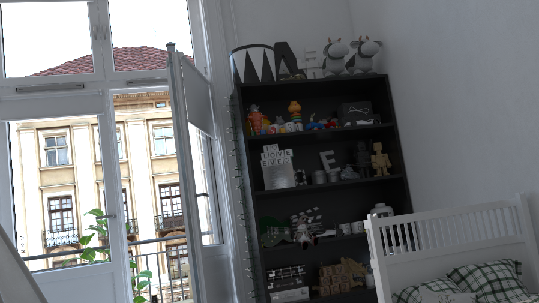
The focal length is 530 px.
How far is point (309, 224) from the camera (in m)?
3.122
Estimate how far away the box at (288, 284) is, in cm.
296.4
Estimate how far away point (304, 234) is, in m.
2.806
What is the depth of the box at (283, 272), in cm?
298.0
